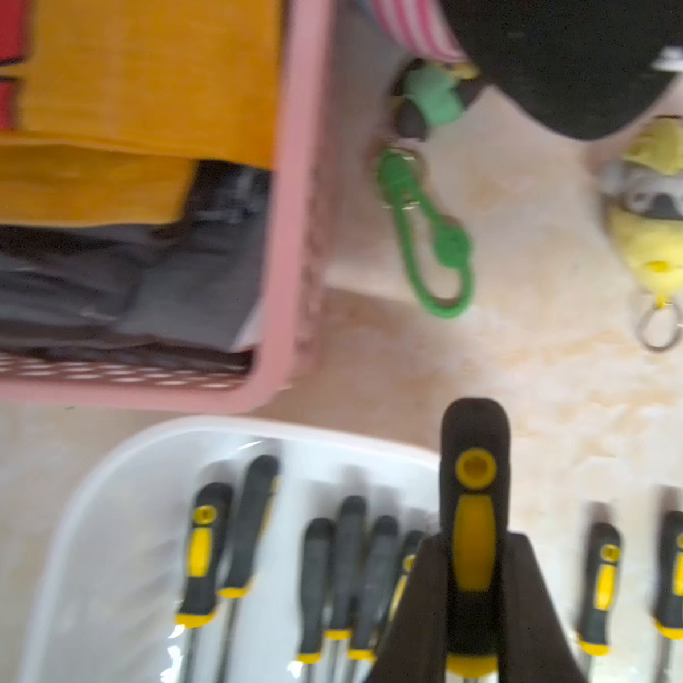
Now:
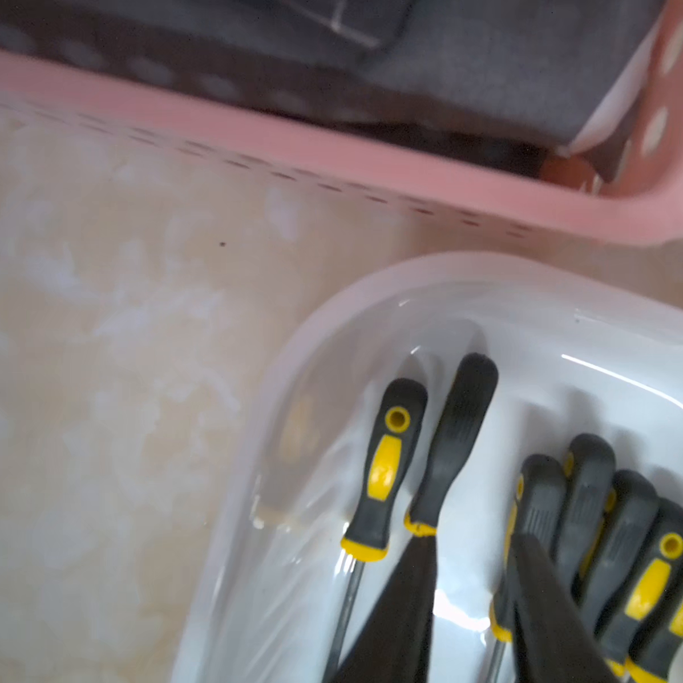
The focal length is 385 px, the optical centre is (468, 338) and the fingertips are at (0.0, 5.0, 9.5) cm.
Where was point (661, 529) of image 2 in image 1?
[405, 553]
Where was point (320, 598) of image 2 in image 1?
[164, 668]
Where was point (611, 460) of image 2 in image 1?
[363, 512]
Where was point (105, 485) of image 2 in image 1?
out of view
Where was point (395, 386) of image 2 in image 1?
[204, 490]
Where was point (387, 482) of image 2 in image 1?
[203, 562]
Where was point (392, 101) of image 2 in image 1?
[136, 338]
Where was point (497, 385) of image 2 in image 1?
[281, 474]
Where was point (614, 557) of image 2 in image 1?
[372, 581]
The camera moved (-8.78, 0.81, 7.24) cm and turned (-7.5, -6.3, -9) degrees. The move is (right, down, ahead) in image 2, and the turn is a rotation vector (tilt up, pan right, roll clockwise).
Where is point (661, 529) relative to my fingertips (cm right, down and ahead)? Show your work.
Same point in image 1: (405, 553)
Lens distortion: small
Without the rotation = (405, 553) rotated by (7.5, 6.3, 9) degrees = (424, 480)
Disparity in x = 424 - 661 = -237 px
Pixels from centre = 424 - 468 = -44 px
Depth = (focal length * move right - pixels from centre * move ahead) / disparity = (385 * (-8.78) - (-44) * 7.24) / (-237) = (-3380.3 - (-318.56)) / (-237) = -3061.74 / (-237) = 12.9 cm
Right of the camera ~ 6.5 cm
Down from the camera ~ 6.0 cm
From the fingertips = (right, down, depth) - fingertips = (6.5, 6.0, 12.9) - (0.0, 5.0, 9.5) = (6.5, 1.0, 3.4) cm
Between the fingers? no
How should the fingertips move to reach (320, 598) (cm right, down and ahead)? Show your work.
Same point in image 1: (164, 668)
Lens distortion: small
Without the rotation = (164, 668) rotated by (7.5, 6.3, 9) degrees = (213, 530)
Disparity in x = 213 - 320 = -107 px
Pixels from centre = 213 - 468 = -255 px
Depth = (focal length * move right - pixels from centre * move ahead) / disparity = (385 * (-8.78) - (-255) * 7.24) / (-107) = (-3380.3 - (-1846.2)) / (-107) = -1534.1 / (-107) = 14.3 cm
Right of the camera ~ -5.5 cm
Down from the camera ~ 9.1 cm
From the fingertips = (right, down, depth) - fingertips = (-5.5, 9.1, 14.3) - (0.0, 5.0, 9.5) = (-5.5, 4.1, 4.8) cm
Between the fingers? no
